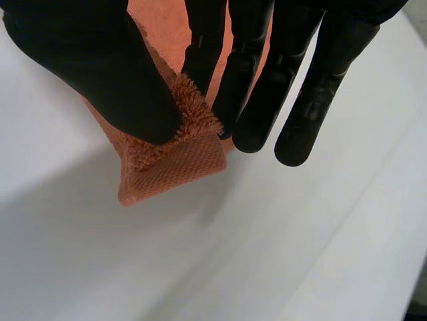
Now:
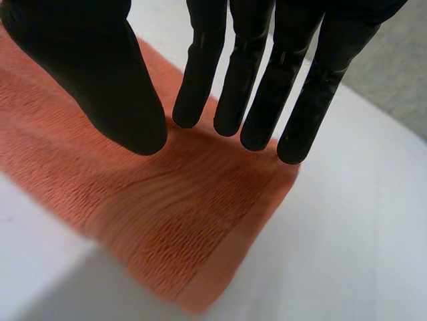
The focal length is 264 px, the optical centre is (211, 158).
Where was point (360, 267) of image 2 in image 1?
[363, 172]
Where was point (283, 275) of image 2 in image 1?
[315, 155]
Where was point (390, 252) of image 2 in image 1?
[388, 174]
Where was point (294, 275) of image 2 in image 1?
[322, 158]
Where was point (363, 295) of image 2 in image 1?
[358, 185]
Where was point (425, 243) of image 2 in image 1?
[417, 181]
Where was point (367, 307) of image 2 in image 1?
[358, 191]
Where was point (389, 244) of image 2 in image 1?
[390, 170]
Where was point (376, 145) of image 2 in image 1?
[421, 105]
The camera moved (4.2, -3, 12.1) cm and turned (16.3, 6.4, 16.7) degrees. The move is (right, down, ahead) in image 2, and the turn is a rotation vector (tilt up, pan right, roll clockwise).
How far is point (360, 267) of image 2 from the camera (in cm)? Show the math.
In image 1: (363, 172)
Lens distortion: small
Without the rotation = (363, 172) rotated by (-16.3, -6.4, -16.7) degrees = (339, 206)
Disparity in y = 206 − 267 = -61 px
Pixels from centre = 206 − 158 = 48 px
Depth = (focal length × move down − pixels from centre × move ahead) / disparity = (264 × (-3) − 48 × 12.1) / (-61) = (-792 − 580.8) / (-61) = -1372.8 / (-61) = 22.5 cm
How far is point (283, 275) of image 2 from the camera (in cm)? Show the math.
In image 1: (315, 155)
Lens distortion: small
Without the rotation = (315, 155) rotated by (-16.3, -6.4, -16.7) degrees = (290, 204)
Disparity in y = 204 − 275 = -71 px
Pixels from centre = 204 − 158 = 46 px
Depth = (focal length × move down − pixels from centre × move ahead) / disparity = (264 × (-3) − 46 × 12.1) / (-71) = (-792 − 556.6) / (-71) = -1348.6 / (-71) = 19.0 cm
